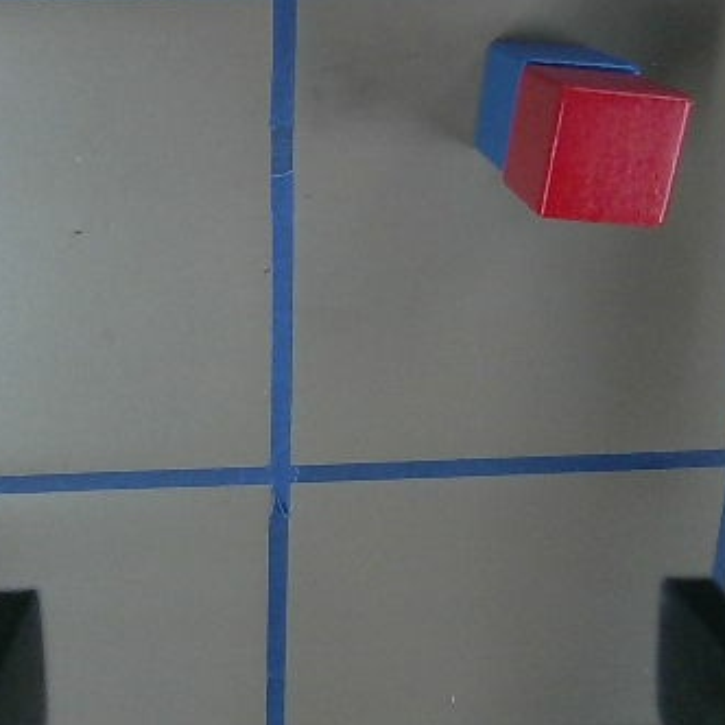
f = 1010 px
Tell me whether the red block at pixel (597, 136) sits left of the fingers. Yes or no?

No

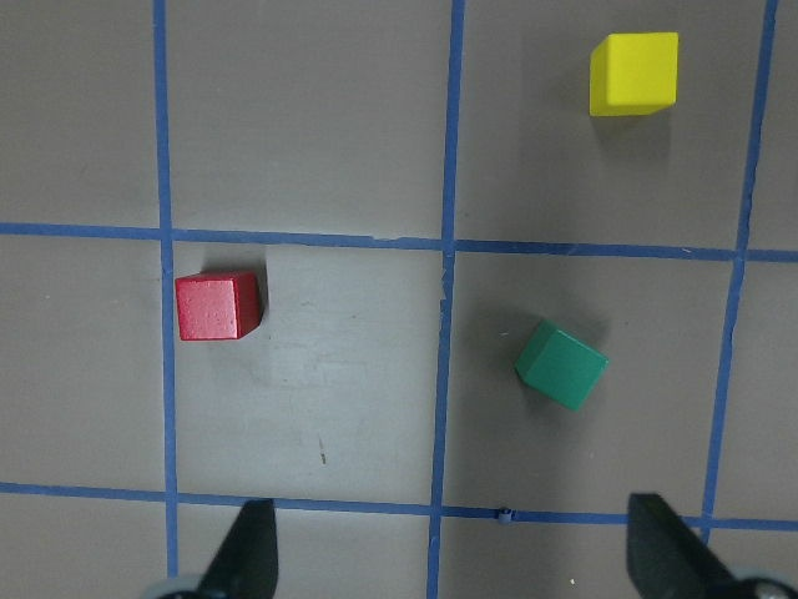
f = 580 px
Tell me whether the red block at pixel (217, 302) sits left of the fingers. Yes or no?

Yes

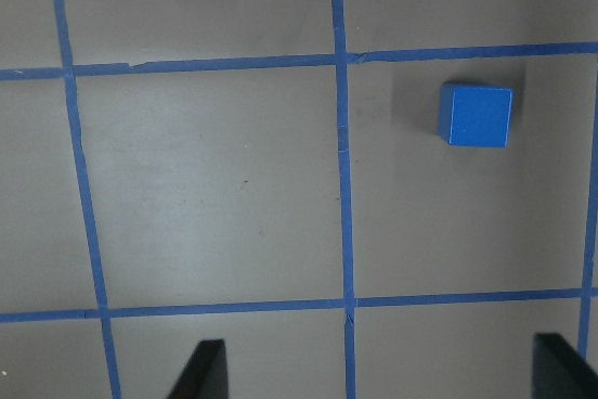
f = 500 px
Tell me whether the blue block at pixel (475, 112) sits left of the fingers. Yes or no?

No

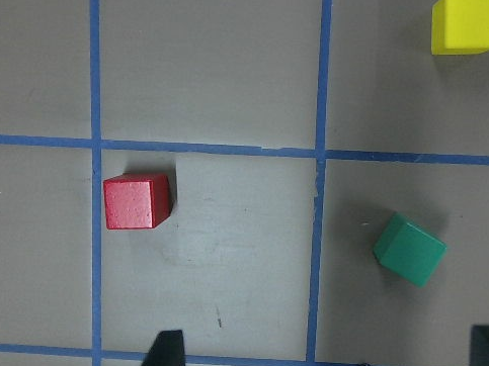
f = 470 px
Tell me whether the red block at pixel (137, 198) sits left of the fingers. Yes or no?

Yes

